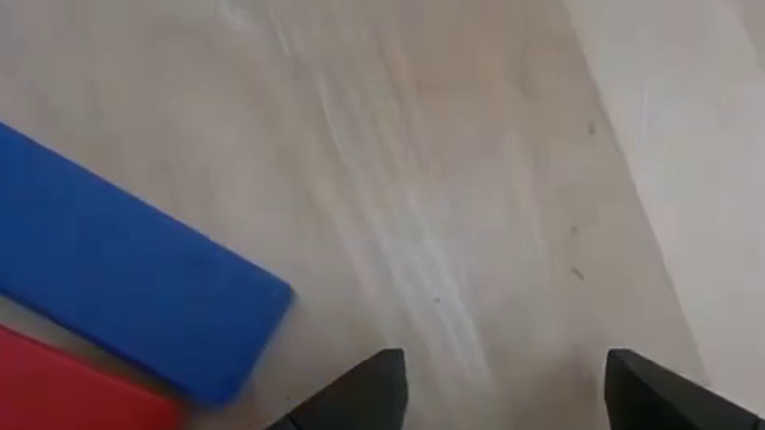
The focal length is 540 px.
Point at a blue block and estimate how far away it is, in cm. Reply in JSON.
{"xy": [29, 224], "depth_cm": 9.2}
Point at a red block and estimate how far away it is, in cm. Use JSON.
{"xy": [34, 417], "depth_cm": 8.3}
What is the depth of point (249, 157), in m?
0.113
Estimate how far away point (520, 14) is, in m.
0.130
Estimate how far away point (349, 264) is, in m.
0.114
